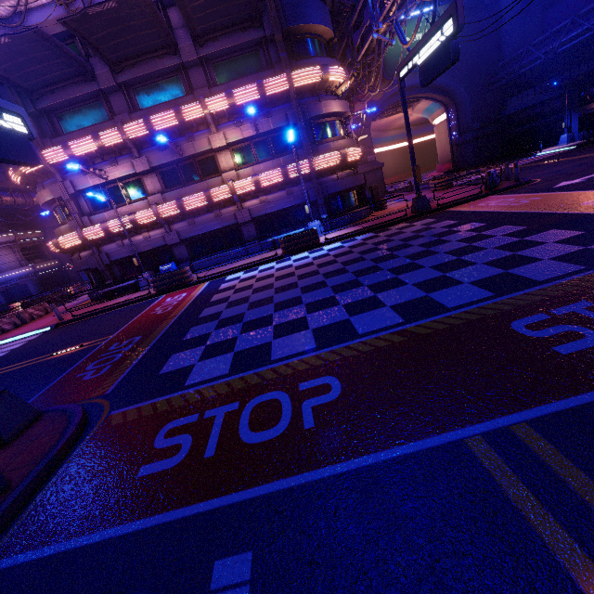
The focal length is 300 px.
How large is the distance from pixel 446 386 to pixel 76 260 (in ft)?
80.0

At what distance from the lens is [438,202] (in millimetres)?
18156

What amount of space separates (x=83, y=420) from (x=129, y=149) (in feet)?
59.5

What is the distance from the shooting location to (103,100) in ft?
57.7

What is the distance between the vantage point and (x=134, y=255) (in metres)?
20.4

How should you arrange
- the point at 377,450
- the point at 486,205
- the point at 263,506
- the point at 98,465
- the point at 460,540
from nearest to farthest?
the point at 460,540
the point at 263,506
the point at 377,450
the point at 98,465
the point at 486,205

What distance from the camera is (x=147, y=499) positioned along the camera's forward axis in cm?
355

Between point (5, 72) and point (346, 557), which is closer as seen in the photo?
point (346, 557)

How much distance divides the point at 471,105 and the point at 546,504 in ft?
161

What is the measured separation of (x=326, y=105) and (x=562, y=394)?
20130 millimetres

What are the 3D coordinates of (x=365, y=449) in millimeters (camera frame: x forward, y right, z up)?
(3324, 764, -1709)

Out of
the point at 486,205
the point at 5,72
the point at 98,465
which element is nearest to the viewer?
the point at 98,465

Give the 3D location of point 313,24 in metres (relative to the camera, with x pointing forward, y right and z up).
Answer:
(17.48, 0.96, 16.04)

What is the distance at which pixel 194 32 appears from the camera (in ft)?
51.9

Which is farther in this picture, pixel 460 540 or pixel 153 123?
pixel 153 123

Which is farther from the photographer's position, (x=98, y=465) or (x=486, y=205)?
(x=486, y=205)

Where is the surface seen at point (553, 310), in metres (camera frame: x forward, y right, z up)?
(4.75, 4.10, -0.22)

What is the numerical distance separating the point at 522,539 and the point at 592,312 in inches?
152

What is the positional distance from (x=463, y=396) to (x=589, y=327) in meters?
2.26

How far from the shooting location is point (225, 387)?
214 inches

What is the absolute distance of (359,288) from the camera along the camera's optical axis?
8.39m

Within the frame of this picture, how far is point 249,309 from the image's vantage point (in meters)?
9.51

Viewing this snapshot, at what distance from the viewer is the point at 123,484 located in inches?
153
